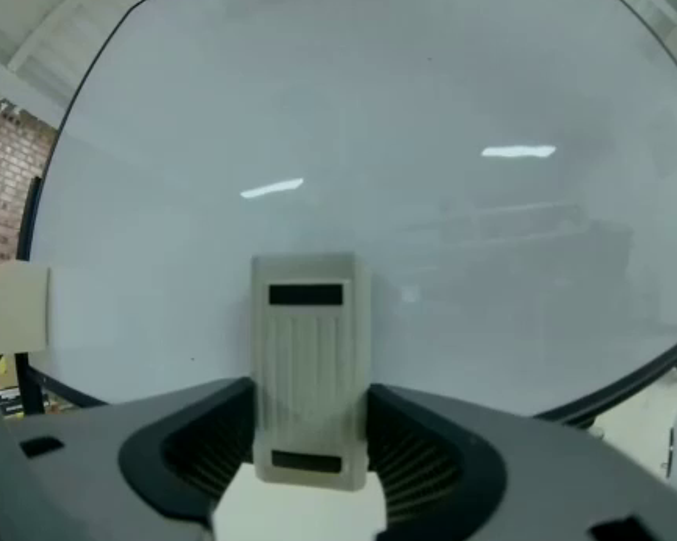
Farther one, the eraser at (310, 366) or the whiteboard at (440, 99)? The whiteboard
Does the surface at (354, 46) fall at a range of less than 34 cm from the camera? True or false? True
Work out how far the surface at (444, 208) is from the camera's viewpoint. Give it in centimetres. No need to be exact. Around 13 cm
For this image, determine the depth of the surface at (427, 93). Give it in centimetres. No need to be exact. Around 14 cm
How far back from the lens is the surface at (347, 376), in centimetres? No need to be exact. Around 9 cm
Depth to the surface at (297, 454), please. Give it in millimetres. Around 86 mm
